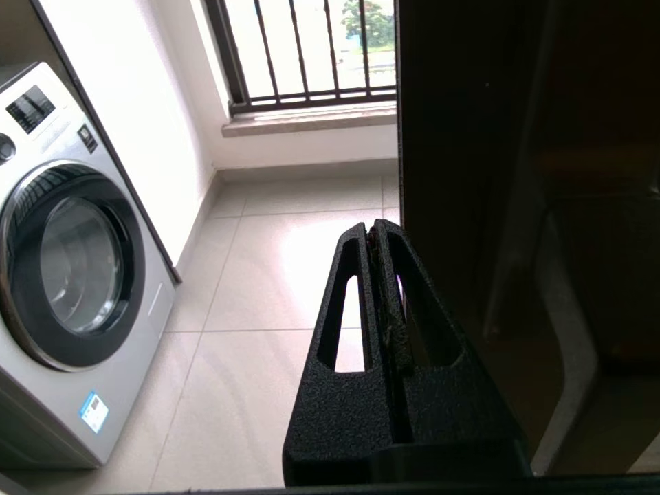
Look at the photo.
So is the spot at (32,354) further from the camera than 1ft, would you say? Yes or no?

Yes

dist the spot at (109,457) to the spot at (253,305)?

About 2.0ft

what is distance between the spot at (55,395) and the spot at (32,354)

About 0.4ft

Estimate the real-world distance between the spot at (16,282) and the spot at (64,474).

About 2.1ft

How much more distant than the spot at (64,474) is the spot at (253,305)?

About 1.1ft

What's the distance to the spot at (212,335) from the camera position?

About 4.8ft

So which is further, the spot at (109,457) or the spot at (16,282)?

The spot at (109,457)

